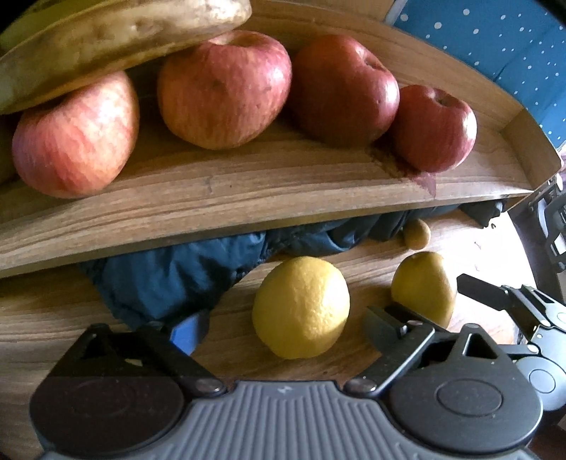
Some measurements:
<question>What's the distance from my viewpoint to the spot at pixel column 240, row 370?
1. 0.15 meters 2. 0.08 meters 3. 0.05 meters 4. 0.03 meters</question>
<answer>1.</answer>
<question>The spot at pixel column 351, row 81 is how far from the spot at pixel column 485, row 91?
1. 0.14 meters 2. 0.23 meters 3. 0.08 meters 4. 0.39 meters</question>
<answer>2.</answer>
<question>Could you work out the distance between the spot at pixel column 240, row 370 and the spot at pixel column 501, row 263?
1. 0.21 meters 2. 0.33 meters</question>
<answer>2.</answer>
<question>The spot at pixel column 485, row 91 farther than the spot at pixel column 205, row 67 by?
1. 0.07 meters 2. 0.11 meters</question>
<answer>2.</answer>
<question>I want to know how far the spot at pixel column 281, row 355 is from the spot at pixel column 367, row 280.
1. 0.06 meters 2. 0.10 meters</question>
<answer>2.</answer>
<question>How far does the spot at pixel column 351, row 81 lie from the point of view of this shot?
1. 0.24 meters 2. 0.11 meters</question>
<answer>2.</answer>
